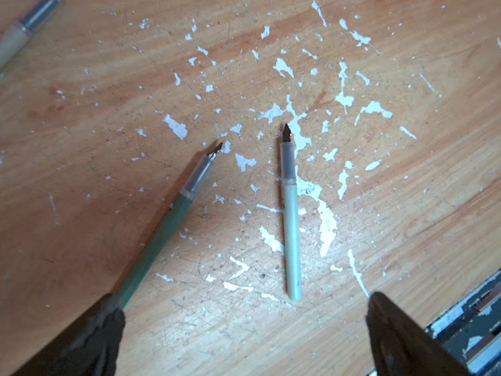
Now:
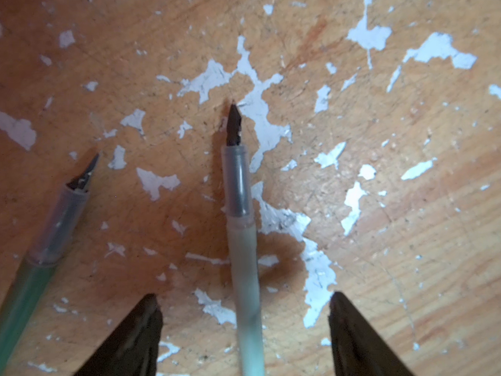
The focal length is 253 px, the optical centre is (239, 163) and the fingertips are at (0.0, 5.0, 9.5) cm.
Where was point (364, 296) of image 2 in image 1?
[352, 238]
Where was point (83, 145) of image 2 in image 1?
[210, 139]
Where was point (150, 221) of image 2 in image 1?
[239, 183]
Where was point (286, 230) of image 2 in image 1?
[309, 194]
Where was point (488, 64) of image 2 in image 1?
[398, 116]
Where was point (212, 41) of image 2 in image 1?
[275, 95]
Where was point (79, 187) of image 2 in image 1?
[213, 156]
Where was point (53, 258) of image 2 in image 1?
[192, 197]
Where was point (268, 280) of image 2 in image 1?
[300, 224]
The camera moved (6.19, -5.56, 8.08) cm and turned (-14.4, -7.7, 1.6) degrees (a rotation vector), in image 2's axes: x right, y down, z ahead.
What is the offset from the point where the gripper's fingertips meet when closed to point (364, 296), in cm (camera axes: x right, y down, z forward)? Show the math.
Same point in image 1: (352, 238)
Lens distortion: small
With the camera's turn undone = (352, 238) rotated by (14.4, 7.7, -1.6) degrees = (391, 171)
Disparity in y = 171 - 296 = -125 px
Pixels from centre = 171 - 163 = 8 px
Depth = (focal length * move down - pixels from centre * move ahead) / disparity = (253 * (-5.56) - 8 * 8.08) / (-125) = (-1406.68 - 64.64) / (-125) = -1471.32 / (-125) = 11.8 cm
Right of the camera: about 5.8 cm
Down from the camera: about 5.9 cm
From the fingertips = (right, down, depth) - fingertips = (5.8, 5.9, 11.8) - (0.0, 5.0, 9.5) = (5.8, 0.9, 2.3) cm
Between the fingers? no
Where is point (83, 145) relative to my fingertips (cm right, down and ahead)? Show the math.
Same point in image 1: (210, 139)
Lens distortion: small
With the camera's turn undone = (210, 139) rotated by (14.4, 7.7, -1.6) degrees = (242, 73)
Disparity in x = 242 - 83 = 159 px
Pixels from centre = 242 - 239 = 3 px
Depth = (focal length * move right - pixels from centre * move ahead) / disparity = (253 * 6.19 - 3 * 8.08) / 159 = (1566.07 - 24.24) / 159 = 1541.83 / 159 = 9.7 cm
Right of the camera = (x - centre x) * depth / focal length = (83 - 239) * 9.7 / 253 = -6.0 cm
Down from the camera = (y - centre y) * depth / focal length = (145 - 163) * 9.7 / 253 = -0.7 cm
From the fingertips = (right, down, depth) - fingertips = (-6.0, -0.7, 9.7) - (0.0, 5.0, 9.5) = (-6.0, -5.7, 0.2) cm
Between the fingers? no
